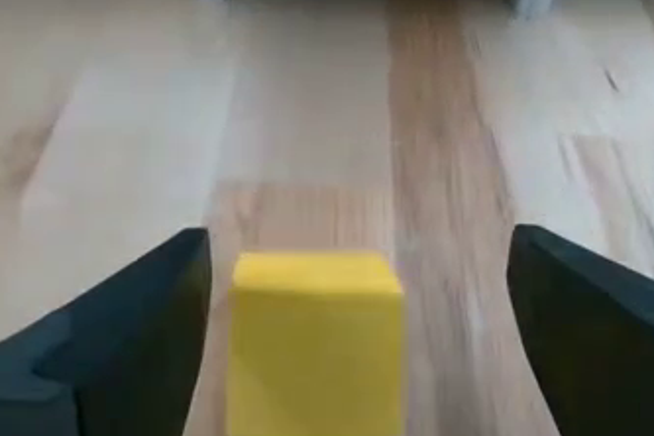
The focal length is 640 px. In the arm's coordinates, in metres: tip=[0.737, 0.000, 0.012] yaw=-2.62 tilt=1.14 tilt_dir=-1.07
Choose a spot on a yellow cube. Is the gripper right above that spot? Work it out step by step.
Yellow cube: at (315, 346)
Where the gripper would land: (366, 257)
Error right in the image: about -0.008 m
Error up in the image: about -0.014 m
Image right, in the arm's axes = (cos(yaw), sin(yaw)) = (cos(-2.62), sin(-2.62)) = (-0.867, -0.498)
Image up, in the arm's axes = (-sin(yaw), cos(yaw)) = (0.498, -0.867)
Move = error right * image right + error up * image up = -0.008 * (-0.867, -0.498) + (-0.014) * (0.498, -0.867) = (0.000, 0.016) m
New position = tip + move = (0.737, 0.000) + (0.000, 0.016) = (0.737, 0.016) m
Distance to move = sqrt(0.000^2 + 0.016^2) = 0.016 m
Lined up (within 0.02 m)? 0.016 < 0.02, so yes
